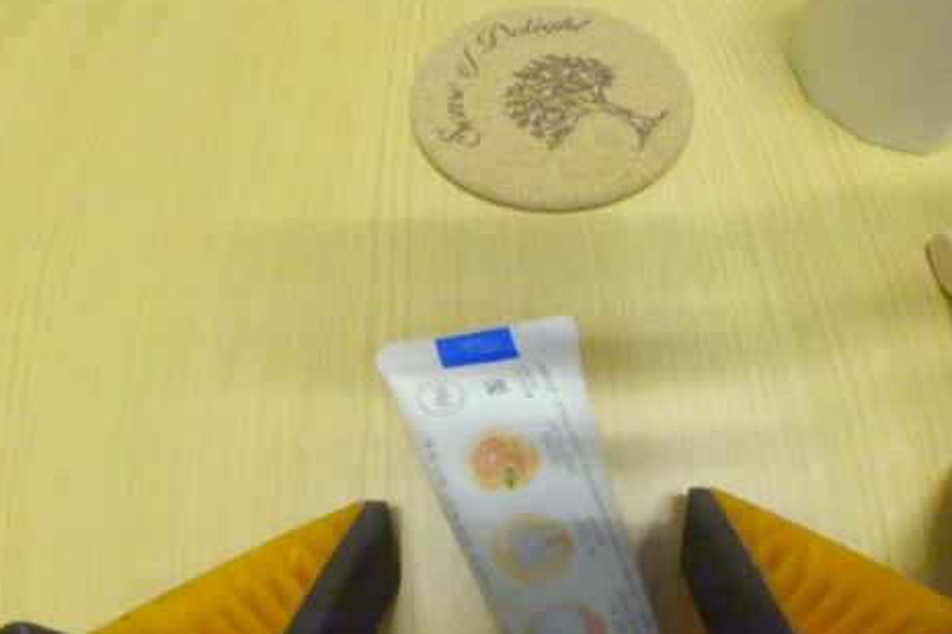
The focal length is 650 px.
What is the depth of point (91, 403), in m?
0.165
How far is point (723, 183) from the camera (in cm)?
20.6
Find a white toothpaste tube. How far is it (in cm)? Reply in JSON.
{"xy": [489, 384], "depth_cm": 16.4}
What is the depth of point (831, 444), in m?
0.162
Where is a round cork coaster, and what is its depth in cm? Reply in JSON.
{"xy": [552, 97], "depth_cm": 22.0}
